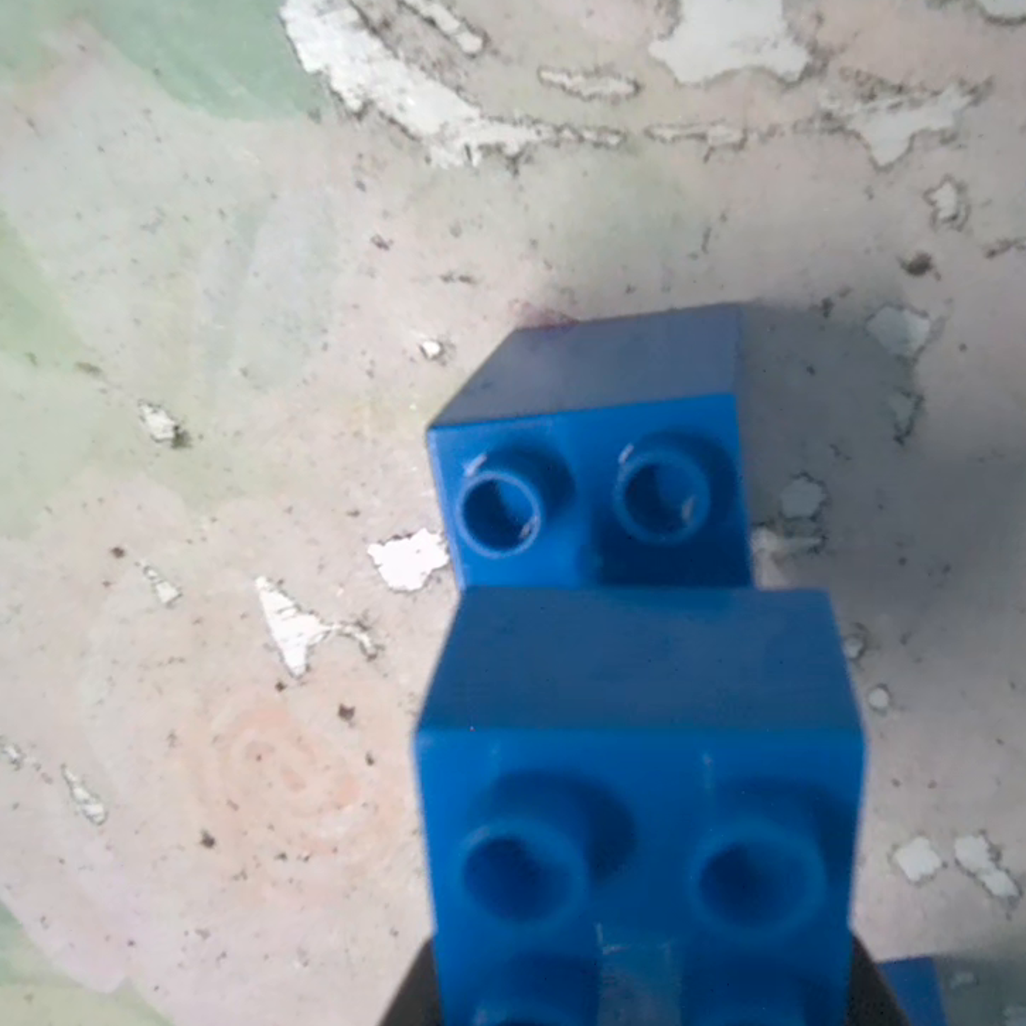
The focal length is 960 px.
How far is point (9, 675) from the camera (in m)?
0.161
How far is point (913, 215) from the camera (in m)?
0.122
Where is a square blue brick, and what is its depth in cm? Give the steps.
Location: (636, 736)
Opposite edges: (436, 917), (848, 917)
Size in pixels = 848 - 436 = 412 px
True size: about 3.1 cm
Distance = focal length * true size / size in pixels = 960 * 3.1 / 412 = 7.2 cm
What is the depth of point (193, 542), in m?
0.149
